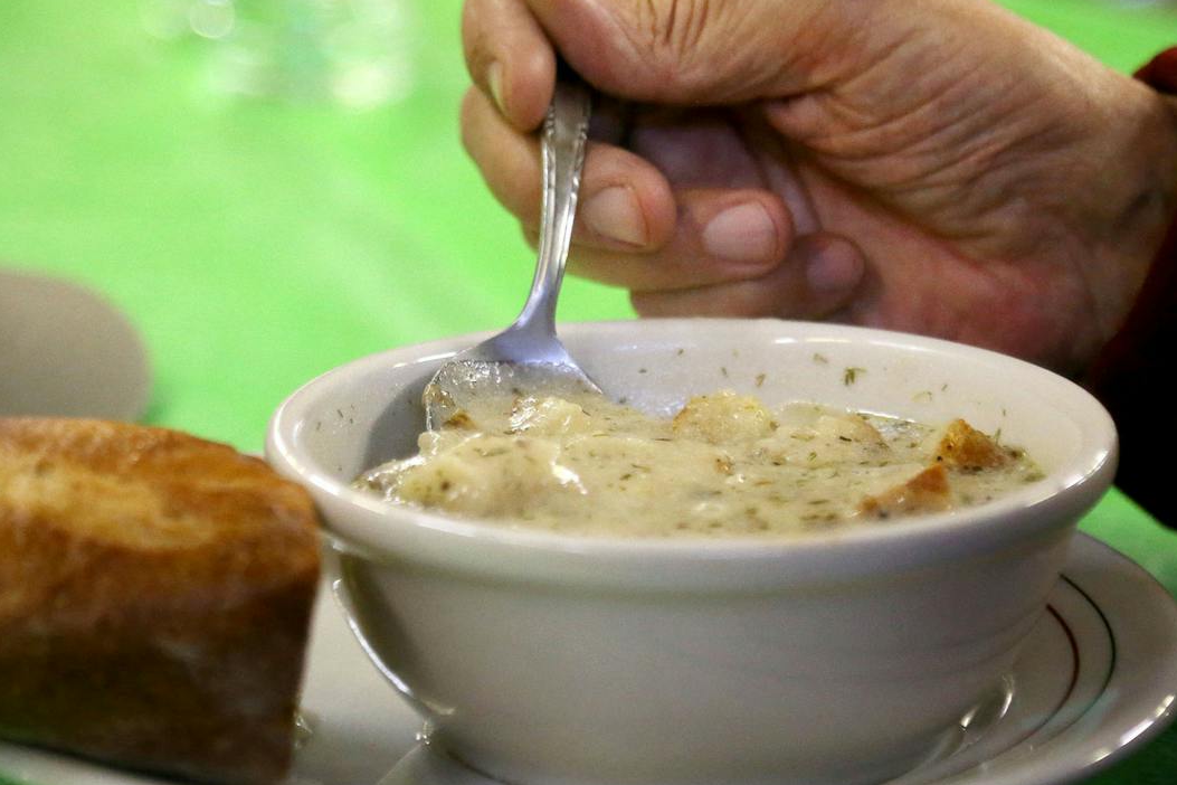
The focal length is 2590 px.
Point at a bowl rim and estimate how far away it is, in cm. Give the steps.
Pixel: (693, 555)
Opposite edges: (279, 472), (1107, 484)
Span in the image = sqrt((1107 - 279)**2 + (484 - 472)**2) = 828 px
Real span ~ 13.7 cm
Distance from the camera = focal length * real span / span in the image = 2590 * 13.7 / 828 = 42.9 cm
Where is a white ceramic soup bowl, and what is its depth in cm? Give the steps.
Pixel: (701, 607)
Opposite edges: (344, 594), (1064, 549)
Span in the image = sqrt((1064 - 344)**2 + (594 - 549)**2) = 721 px
Real span ~ 12.2 cm
Distance from the camera = focal length * real span / span in the image = 2590 * 12.2 / 721 = 43.8 cm
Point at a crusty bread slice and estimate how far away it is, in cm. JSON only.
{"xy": [102, 593], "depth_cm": 42.2}
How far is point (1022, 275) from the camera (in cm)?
69.9
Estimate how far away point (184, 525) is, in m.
0.432
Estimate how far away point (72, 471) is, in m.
0.442
